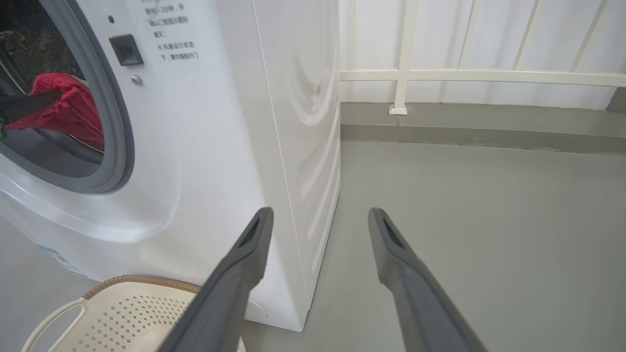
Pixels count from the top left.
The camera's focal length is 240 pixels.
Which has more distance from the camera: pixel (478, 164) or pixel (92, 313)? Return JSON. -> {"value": "pixel (478, 164)"}
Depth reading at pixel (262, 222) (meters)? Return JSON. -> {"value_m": 0.096}
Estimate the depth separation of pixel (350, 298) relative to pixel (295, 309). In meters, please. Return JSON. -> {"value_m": 0.121}
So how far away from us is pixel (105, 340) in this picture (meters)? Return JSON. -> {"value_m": 0.392}
